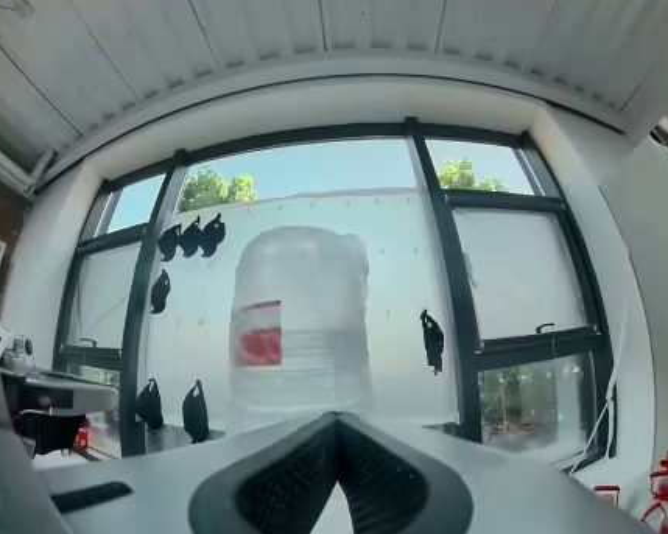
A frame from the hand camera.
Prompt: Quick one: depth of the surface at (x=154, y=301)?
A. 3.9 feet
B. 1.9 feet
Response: A.

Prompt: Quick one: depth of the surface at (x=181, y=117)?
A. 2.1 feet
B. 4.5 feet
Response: B.

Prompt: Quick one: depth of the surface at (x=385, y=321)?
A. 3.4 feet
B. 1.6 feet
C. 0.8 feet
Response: A.

